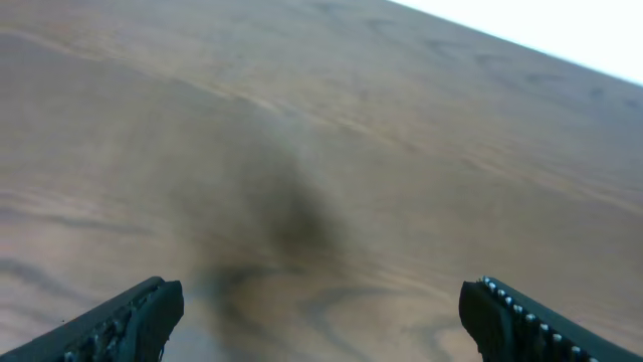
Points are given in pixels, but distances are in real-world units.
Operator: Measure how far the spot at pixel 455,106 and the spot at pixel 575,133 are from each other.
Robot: Approx. 21.5 centimeters.
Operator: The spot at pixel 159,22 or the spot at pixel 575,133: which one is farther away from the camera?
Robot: The spot at pixel 575,133.
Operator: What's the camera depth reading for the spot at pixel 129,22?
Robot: Approx. 41.8 centimeters.
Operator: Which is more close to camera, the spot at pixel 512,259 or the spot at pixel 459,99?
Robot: The spot at pixel 512,259.
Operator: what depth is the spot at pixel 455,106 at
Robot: Approx. 48.5 centimeters.
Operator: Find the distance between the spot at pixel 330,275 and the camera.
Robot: Approx. 31.1 centimeters.
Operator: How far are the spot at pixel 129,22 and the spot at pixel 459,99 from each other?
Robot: Approx. 47.2 centimeters.
